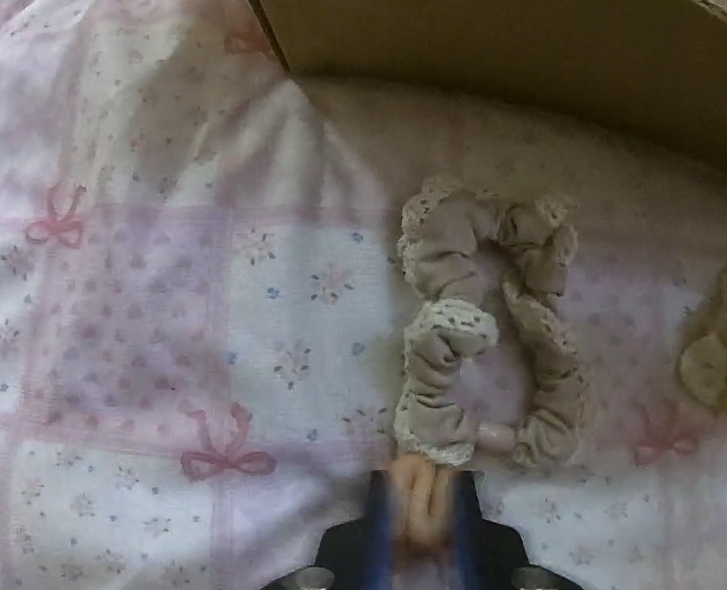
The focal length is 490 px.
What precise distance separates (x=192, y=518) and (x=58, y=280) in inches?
3.03

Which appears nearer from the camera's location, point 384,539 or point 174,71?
point 384,539

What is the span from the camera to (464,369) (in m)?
0.124

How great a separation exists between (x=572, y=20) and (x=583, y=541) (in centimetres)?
12.9

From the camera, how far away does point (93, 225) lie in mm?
123

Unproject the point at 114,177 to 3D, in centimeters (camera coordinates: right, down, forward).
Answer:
(-7.1, -3.5, 12.4)

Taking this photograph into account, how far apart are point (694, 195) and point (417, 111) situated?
10.1cm

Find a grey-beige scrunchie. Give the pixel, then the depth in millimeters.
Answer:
(489, 326), 109 millimeters

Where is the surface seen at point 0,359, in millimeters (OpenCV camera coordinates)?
(-111, 15, 117)

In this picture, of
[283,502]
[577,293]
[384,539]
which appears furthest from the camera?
[577,293]

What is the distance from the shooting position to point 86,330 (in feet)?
0.391

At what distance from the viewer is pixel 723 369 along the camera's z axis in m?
0.121

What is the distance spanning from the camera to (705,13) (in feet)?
0.193

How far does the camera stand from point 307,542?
0.108 m

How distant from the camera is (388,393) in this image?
0.120m

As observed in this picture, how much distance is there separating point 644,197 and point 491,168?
5.4 centimetres

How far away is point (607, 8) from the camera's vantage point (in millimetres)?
71

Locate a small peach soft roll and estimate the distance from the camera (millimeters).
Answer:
[422, 500], 105 millimeters

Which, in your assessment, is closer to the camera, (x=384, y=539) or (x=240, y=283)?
(x=384, y=539)
